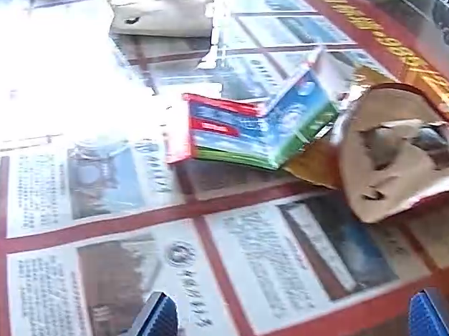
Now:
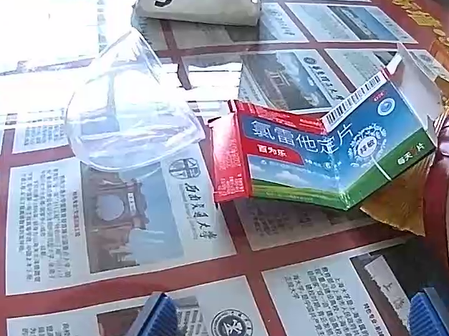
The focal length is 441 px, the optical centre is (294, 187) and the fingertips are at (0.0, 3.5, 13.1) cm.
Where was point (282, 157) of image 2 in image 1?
[223, 132]
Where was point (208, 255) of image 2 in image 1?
[163, 204]
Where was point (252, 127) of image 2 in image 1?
[199, 110]
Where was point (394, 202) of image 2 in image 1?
[312, 162]
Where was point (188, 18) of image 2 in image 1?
[154, 32]
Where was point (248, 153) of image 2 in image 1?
[194, 128]
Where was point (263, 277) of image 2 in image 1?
[205, 219]
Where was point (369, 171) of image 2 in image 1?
[291, 139]
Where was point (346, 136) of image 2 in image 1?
[277, 116]
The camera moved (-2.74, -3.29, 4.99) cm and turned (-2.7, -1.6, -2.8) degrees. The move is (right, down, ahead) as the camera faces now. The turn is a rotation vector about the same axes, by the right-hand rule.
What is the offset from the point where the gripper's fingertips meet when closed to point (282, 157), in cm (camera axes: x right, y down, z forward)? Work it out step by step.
Same point in image 1: (223, 132)
Lens distortion: small
Without the rotation = (223, 132) rotated by (2.7, 1.6, 2.8) degrees = (238, 108)
Shift in y = 108 − 157 = -49 px
Pixels from centre = 108 − 187 = -79 px
Depth = (focal length × move down − pixels from centre × move ahead) ÷ shift = (441 × (-3.29) − (-79) × 4.99) ÷ (-49) = (-1450.89 − (-394.21)) ÷ (-49) = -1056.68 ÷ (-49) = 21.6 cm
Right of the camera = (x − centre x) × depth ÷ focal length = (282 − 294) × 21.6 ÷ 441 = -0.6 cm
Down from the camera = (y − centre y) × depth ÷ focal length = (157 − 187) × 21.6 ÷ 441 = -1.5 cm
From the fingertips = (right, down, depth) − fingertips = (-0.6, -1.5, 21.6) − (0.0, 3.5, 13.1) = (-0.6, -5.0, 8.5) cm
Is that point where the fingertips would close? no
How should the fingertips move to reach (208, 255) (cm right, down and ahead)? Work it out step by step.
Same point in image 1: (163, 204)
Lens distortion: small
Without the rotation = (163, 204) rotated by (2.7, 1.6, 2.8) degrees = (176, 177)
Shift in y = 177 − 255 = -78 px
Pixels from centre = 177 − 187 = -10 px
Depth = (focal length × move down − pixels from centre × move ahead) ÷ shift = (441 × (-3.29) − (-10) × 4.99) ÷ (-78) = (-1450.89 − (-49.9)) ÷ (-78) = -1400.99 ÷ (-78) = 18.0 cm
Right of the camera = (x − centre x) × depth ÷ focal length = (208 − 294) × 18.0 ÷ 441 = -3.5 cm
Down from the camera = (y − centre y) × depth ÷ focal length = (255 − 187) × 18.0 ÷ 441 = 2.8 cm
From the fingertips = (right, down, depth) − fingertips = (-3.5, 2.8, 18.0) − (0.0, 3.5, 13.1) = (-3.5, -0.7, 4.9) cm
Is that point where the fingertips would close? no
